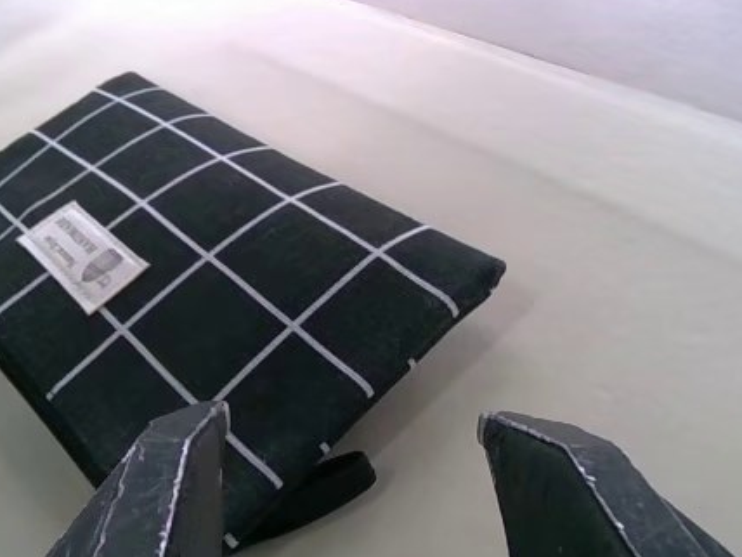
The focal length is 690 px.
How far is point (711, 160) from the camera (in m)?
0.22
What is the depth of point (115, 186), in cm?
25.1
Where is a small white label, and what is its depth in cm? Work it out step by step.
Pixel: (94, 266)
Edges: (56, 279), (106, 230)
Size in pixels = sqrt((106 - 56)^2 + (279 - 230)^2) = 70 px
Real size: about 2.4 cm
Distance from the camera = focal length * real size / size in pixels = 690 * 2.4 / 70 = 23.7 cm
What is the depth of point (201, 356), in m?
0.20
